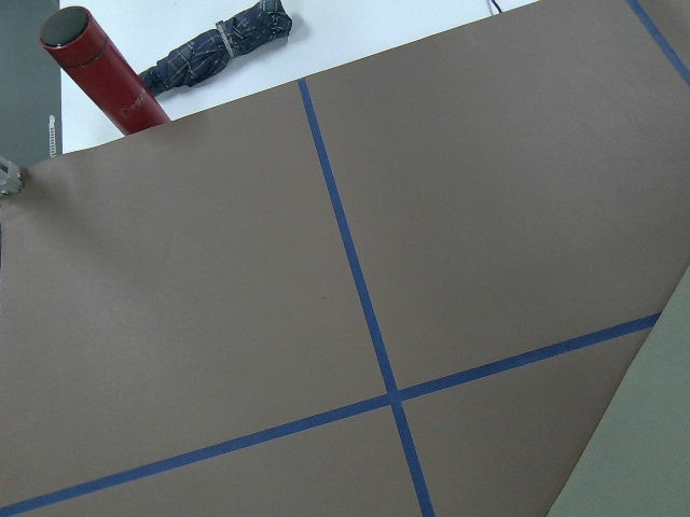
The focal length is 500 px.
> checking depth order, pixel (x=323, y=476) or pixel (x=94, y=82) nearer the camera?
pixel (x=323, y=476)
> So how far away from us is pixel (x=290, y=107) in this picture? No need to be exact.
61cm
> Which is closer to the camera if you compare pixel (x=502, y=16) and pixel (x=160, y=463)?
pixel (x=160, y=463)
